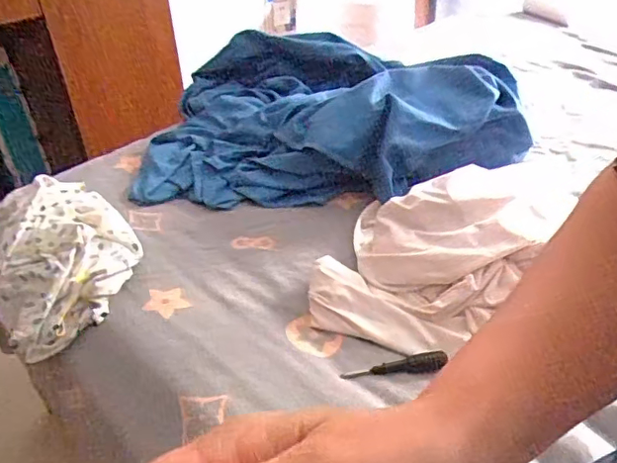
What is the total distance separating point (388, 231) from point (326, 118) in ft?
0.672

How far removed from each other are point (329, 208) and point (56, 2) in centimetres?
87.6

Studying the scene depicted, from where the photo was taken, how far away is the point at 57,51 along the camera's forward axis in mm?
1336

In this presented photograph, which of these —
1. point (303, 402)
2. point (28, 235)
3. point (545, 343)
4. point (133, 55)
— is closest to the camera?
point (545, 343)

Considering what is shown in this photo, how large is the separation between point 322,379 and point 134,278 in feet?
0.829

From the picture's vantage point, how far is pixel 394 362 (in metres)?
0.540

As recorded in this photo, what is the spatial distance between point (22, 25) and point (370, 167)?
0.959 m

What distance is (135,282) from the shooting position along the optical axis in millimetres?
630

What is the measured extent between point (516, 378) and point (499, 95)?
625 mm

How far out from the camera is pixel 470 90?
0.749 m

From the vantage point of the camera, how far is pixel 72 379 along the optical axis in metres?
0.558

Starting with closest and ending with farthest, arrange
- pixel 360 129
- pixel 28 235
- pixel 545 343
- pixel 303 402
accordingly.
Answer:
1. pixel 545 343
2. pixel 303 402
3. pixel 28 235
4. pixel 360 129

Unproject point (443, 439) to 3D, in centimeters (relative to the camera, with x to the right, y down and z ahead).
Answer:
(4.0, 6.2, 16.5)

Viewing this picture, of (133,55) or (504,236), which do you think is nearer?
(504,236)

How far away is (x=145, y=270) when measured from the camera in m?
0.646

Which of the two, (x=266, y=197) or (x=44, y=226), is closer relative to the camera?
(x=44, y=226)

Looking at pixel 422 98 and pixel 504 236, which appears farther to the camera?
pixel 422 98

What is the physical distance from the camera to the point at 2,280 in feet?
2.005

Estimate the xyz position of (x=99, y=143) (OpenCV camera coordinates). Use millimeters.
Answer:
(-617, -258, 1628)

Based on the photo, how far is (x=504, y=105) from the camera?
75.4 centimetres

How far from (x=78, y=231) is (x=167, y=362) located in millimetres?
179

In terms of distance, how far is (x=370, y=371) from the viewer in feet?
1.746

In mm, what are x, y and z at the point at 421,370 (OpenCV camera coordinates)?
(110, 134, 534)
